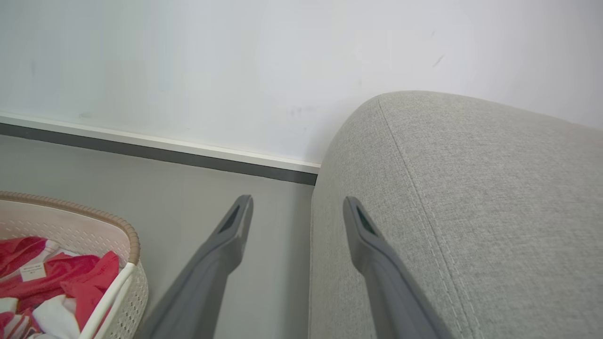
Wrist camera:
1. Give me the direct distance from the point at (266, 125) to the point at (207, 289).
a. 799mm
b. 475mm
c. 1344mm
b. 475mm
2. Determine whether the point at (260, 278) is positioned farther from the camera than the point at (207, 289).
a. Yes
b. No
a. Yes
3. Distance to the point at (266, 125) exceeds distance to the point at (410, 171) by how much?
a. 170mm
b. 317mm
b. 317mm
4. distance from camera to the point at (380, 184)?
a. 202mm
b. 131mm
a. 202mm
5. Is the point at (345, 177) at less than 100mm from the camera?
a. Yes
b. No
b. No
